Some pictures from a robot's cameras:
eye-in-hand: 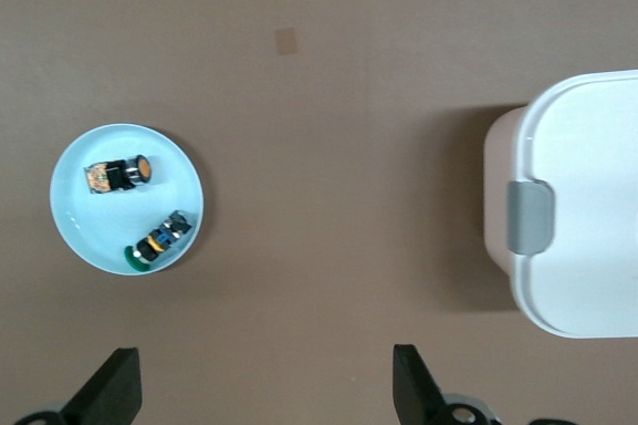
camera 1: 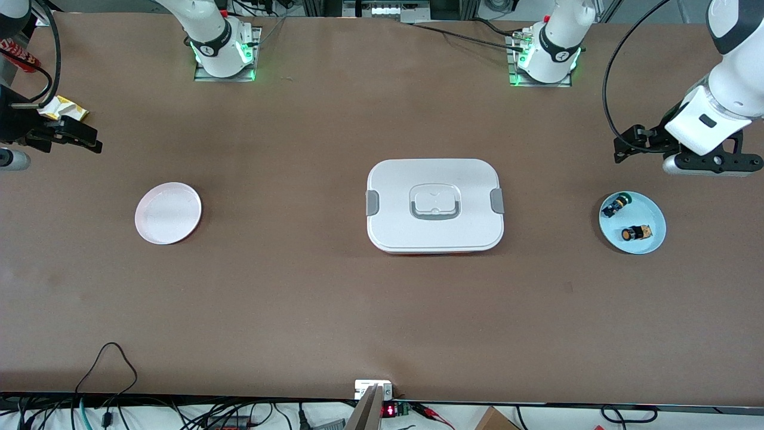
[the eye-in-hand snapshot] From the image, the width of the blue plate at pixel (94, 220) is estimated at 0.19 m.
